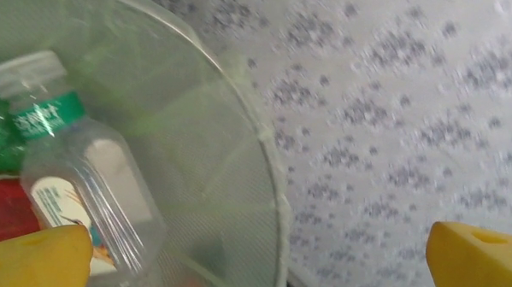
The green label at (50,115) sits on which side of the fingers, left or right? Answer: Looks like left.
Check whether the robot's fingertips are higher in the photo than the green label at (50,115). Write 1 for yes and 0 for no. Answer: 0.
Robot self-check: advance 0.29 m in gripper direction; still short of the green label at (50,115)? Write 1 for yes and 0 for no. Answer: 0
